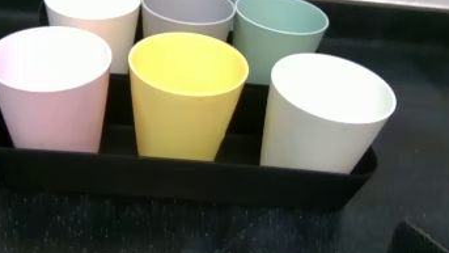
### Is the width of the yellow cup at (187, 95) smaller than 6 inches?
Yes

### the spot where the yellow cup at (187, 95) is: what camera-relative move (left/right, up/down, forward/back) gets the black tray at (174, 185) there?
0.3 inches right, 2.3 inches up, 1.5 inches back

